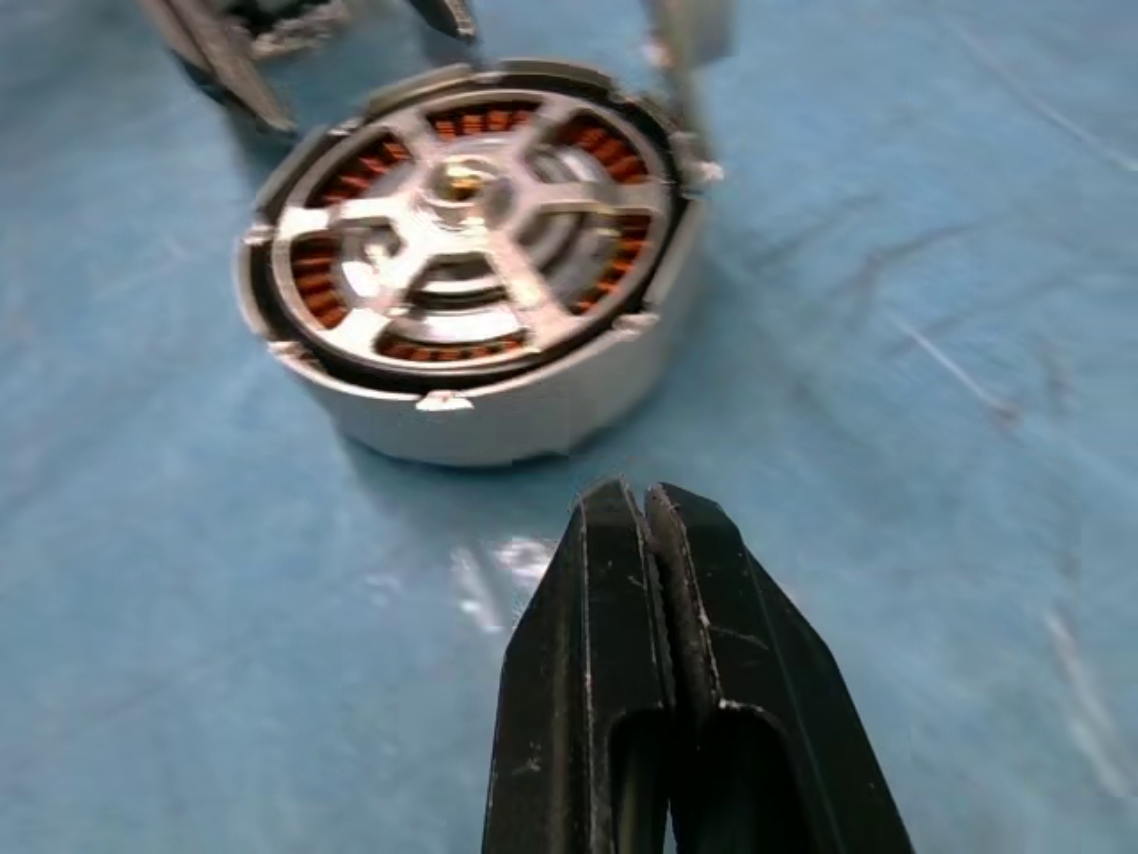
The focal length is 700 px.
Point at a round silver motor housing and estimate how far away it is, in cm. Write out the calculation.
Pixel: (468, 257)
Edge pixels: (239, 263), (694, 263)
Span in pixels = 694 - 239 = 455 px
True span ≈ 9.2 cm
Distance = focal length · true span / span in pixels = 700 · 9.2 / 455 = 14.2 cm
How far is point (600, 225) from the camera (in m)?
0.136
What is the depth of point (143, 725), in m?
0.132
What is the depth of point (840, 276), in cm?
15.5
